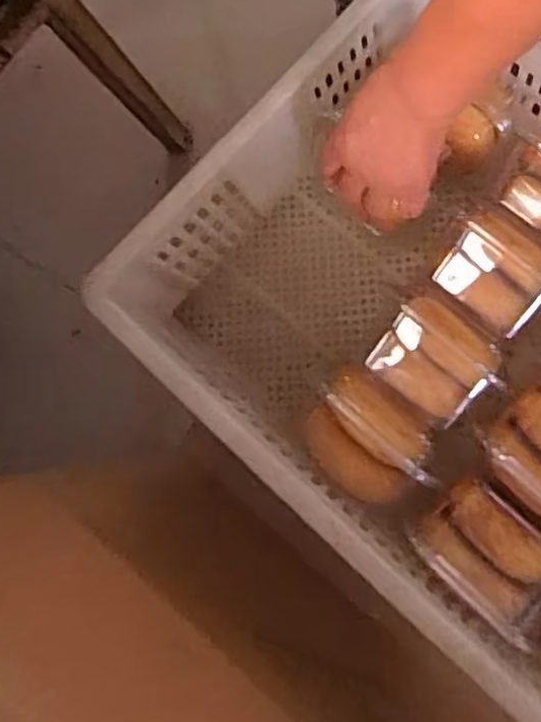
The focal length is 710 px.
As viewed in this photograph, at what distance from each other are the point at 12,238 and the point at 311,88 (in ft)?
2.332

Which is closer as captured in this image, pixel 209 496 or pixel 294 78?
pixel 294 78

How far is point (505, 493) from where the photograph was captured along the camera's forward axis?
1.837 feet

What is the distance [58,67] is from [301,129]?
2.356 ft

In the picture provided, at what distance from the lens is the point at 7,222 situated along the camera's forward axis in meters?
1.170

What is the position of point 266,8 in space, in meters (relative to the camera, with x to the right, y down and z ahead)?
(-0.008, -0.587, 1.100)

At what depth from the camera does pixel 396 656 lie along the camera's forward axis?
869mm

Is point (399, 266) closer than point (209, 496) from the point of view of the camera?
Yes

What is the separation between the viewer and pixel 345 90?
65.1 cm

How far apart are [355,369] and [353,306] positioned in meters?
0.132

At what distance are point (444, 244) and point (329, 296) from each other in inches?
6.38

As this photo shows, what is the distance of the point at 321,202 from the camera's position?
0.717m

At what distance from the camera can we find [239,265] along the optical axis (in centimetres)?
73.7

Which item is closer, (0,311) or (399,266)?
(399,266)

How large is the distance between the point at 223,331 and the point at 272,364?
60 mm

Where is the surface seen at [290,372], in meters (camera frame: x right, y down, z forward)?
(0.026, 0.004, 0.718)

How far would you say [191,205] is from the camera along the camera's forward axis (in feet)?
1.991

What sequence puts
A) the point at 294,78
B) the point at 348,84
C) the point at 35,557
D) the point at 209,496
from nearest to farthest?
the point at 35,557
the point at 294,78
the point at 348,84
the point at 209,496

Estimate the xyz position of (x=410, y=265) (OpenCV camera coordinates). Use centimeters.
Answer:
(14.3, -9.9, 69.0)

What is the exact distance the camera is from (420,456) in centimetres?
57.6

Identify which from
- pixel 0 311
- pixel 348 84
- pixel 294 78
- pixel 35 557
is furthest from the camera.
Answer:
pixel 0 311

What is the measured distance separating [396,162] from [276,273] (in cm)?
25.2

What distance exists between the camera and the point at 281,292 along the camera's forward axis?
2.396 feet
